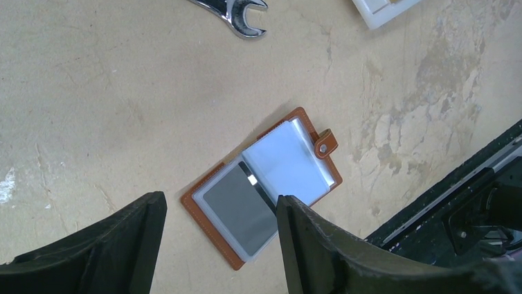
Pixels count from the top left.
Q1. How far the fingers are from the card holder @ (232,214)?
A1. ~15 cm

